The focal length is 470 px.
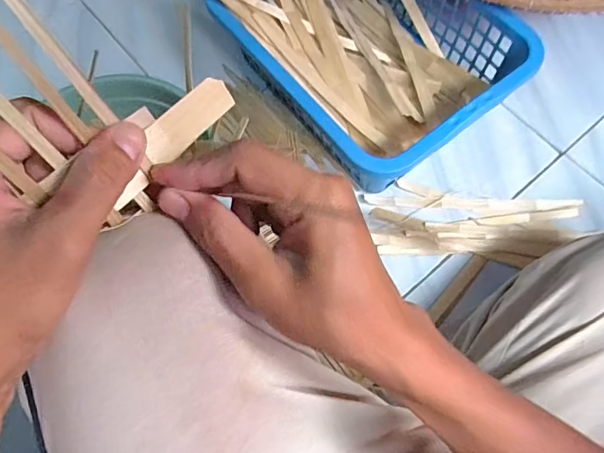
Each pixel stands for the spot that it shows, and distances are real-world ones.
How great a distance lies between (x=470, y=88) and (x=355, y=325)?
54.0cm

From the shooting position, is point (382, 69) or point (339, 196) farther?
point (382, 69)

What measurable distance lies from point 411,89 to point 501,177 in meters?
0.19

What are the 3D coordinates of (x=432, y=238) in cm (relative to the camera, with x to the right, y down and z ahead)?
(18.8, 1.6, 66.7)

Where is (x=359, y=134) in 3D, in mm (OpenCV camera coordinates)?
(81, -128, 647)

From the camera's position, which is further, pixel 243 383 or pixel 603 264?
pixel 603 264

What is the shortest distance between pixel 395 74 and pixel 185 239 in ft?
1.75

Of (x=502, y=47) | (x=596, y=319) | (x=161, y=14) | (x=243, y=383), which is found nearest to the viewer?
(x=243, y=383)

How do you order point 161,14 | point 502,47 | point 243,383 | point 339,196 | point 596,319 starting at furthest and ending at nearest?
point 161,14 → point 502,47 → point 596,319 → point 243,383 → point 339,196

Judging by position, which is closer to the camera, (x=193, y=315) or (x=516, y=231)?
(x=193, y=315)

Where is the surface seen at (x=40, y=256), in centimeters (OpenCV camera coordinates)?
(-9.8, 1.1, 17.9)

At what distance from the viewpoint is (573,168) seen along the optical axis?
0.69m

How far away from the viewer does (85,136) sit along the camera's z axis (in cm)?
20.7

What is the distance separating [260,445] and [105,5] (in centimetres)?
84.5

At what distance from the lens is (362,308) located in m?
0.22

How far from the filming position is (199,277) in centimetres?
22.5

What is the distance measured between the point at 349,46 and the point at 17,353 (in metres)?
0.64

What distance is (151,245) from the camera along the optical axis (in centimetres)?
22.2

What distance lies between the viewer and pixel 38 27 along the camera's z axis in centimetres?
19.2

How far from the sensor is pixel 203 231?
0.22 metres

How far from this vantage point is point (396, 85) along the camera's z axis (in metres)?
0.66

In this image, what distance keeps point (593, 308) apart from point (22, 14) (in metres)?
0.55

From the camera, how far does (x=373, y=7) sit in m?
0.76
